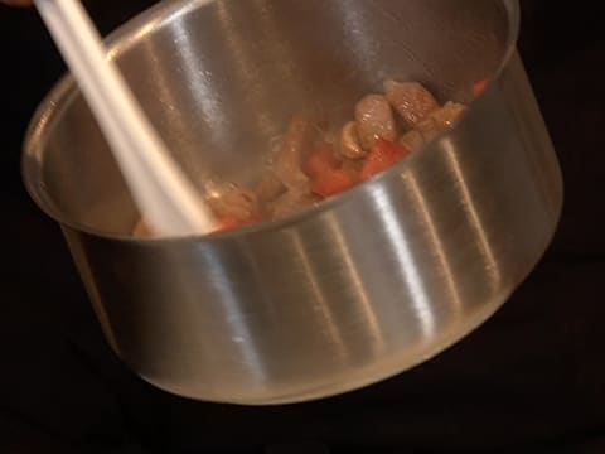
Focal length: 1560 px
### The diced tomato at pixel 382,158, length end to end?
18 millimeters

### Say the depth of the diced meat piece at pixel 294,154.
616 millimeters

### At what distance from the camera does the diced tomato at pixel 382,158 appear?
575 millimeters

